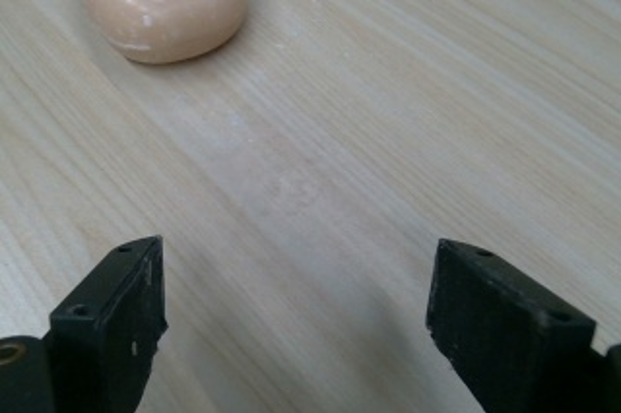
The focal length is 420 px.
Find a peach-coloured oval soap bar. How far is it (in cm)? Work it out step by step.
Position in the image: (163, 31)
Edges: (101, 31), (235, 31)
Size in the image = 235 - 101 = 134 px
True size ≈ 4.4 cm
Depth = focal length × true size / size in the image = 420 × 4.4 / 134 = 13.8 cm
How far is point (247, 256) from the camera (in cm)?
12.6
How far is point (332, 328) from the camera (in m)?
0.12
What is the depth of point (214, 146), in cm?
13.8
